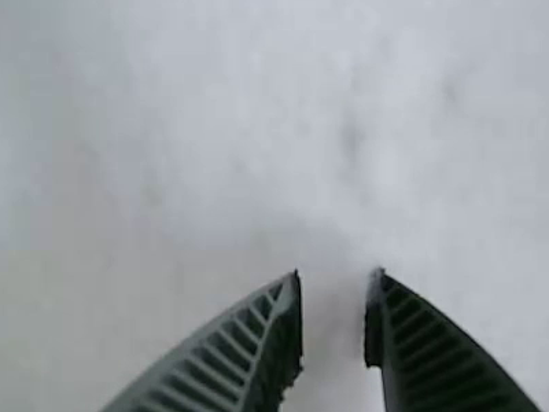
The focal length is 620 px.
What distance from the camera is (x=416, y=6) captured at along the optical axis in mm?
155

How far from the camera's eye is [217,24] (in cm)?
16.7

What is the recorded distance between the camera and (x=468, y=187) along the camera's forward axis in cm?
15.0

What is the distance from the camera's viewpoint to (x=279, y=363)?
0.377 feet

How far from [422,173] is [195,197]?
60 millimetres

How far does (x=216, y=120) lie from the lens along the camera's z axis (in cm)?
16.7

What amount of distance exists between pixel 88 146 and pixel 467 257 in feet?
0.347

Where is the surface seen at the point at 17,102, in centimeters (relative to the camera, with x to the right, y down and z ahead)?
(-7.2, -2.9, 18.2)

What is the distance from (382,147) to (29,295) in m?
0.106

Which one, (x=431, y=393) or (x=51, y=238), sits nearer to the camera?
(x=431, y=393)

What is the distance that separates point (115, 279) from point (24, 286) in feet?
0.090

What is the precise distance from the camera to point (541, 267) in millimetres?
144

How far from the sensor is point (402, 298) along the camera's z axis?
0.404ft

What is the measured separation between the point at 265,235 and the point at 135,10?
72mm

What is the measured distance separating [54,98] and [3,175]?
0.026 metres

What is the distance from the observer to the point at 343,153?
0.158 meters

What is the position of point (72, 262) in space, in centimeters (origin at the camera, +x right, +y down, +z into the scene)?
(-5.5, 1.5, 17.8)

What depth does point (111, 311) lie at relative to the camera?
17.5 cm

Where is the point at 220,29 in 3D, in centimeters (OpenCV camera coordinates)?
(-1.4, -4.7, 16.7)

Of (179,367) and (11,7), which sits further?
(11,7)

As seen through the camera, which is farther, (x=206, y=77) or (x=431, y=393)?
(x=206, y=77)
